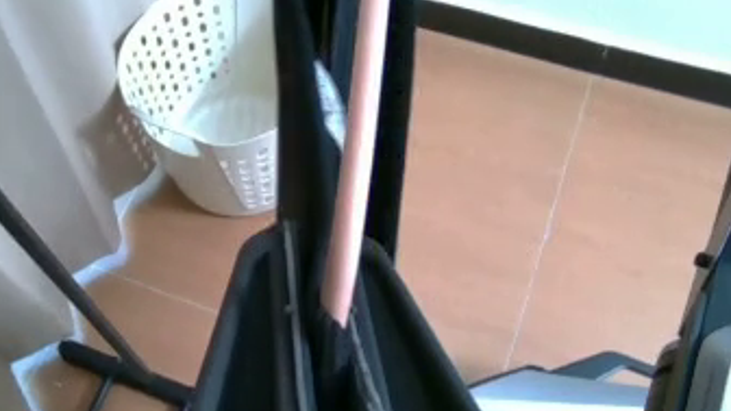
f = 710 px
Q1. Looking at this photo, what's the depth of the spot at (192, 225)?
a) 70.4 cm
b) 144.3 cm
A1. b

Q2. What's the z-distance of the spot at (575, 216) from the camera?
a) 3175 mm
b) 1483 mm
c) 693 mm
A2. b

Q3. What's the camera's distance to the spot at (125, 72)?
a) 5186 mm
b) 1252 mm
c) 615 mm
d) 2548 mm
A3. b

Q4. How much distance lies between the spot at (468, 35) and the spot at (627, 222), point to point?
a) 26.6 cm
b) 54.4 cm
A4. b

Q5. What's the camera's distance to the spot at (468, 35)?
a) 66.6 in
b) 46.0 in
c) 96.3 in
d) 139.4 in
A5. a

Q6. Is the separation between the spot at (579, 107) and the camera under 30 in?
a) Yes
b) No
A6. b

